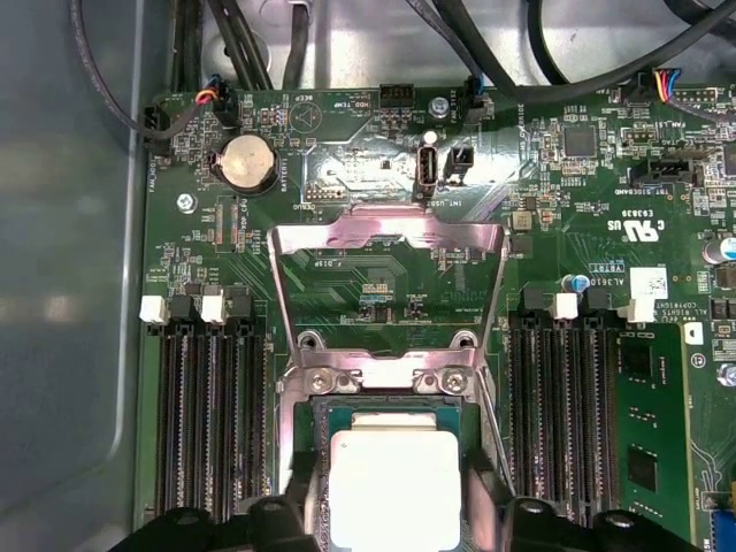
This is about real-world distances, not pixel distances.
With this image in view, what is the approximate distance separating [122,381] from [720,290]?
0.703 feet

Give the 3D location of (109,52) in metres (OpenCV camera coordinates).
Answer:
(-0.087, -0.078, 0.153)

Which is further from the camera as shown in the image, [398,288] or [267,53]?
[267,53]

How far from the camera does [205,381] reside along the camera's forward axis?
0.161 m

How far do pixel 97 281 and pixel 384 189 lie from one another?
10.2cm

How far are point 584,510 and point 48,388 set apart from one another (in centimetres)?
17.1

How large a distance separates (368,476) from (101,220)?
0.395 feet

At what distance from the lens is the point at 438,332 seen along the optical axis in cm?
16.3

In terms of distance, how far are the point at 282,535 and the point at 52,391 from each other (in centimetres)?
8.0

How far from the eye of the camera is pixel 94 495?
0.144 meters

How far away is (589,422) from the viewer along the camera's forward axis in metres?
0.155

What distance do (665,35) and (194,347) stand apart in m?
0.222

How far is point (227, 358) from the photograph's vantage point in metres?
0.162

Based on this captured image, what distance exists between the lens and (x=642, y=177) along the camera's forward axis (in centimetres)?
16.0

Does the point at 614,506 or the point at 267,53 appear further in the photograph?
the point at 267,53

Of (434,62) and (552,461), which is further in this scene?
(434,62)

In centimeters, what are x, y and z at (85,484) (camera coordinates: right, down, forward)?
(-8.7, 6.3, 14.0)

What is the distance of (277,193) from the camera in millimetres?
170

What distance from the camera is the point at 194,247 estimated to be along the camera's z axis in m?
0.169

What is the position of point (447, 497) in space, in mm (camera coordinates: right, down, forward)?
(26, 68, 142)

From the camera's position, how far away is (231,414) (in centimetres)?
16.0
